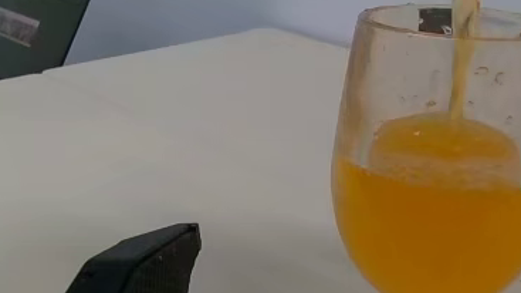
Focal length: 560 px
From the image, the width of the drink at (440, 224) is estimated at 60 millimeters.
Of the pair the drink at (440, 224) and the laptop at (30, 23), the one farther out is the laptop.
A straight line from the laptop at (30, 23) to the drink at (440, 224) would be 957 millimeters long.
